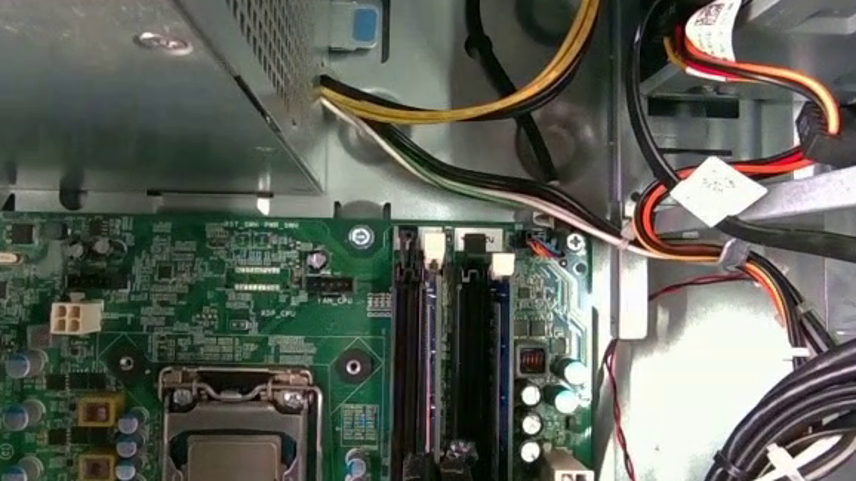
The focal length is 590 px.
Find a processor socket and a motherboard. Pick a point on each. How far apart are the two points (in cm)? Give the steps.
Processor socket: at (233, 480), depth ≈ 18.8 cm
Motherboard: at (153, 287), depth ≈ 19.6 cm
Difference in the image plane ≈ 6.8 cm
Depth difference = 19.6 - 18.8 = 0.8 cm
Total distance = √(difference in the image plane² + depth difference²) = √(6.8² + 0.8²) = 6.8 cm
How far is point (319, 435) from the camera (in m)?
0.192
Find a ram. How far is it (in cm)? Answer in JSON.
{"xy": [479, 330], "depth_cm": 18.7}
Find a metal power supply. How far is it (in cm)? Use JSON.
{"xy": [79, 80], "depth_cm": 8.5}
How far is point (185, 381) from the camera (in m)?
0.192
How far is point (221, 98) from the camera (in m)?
0.092
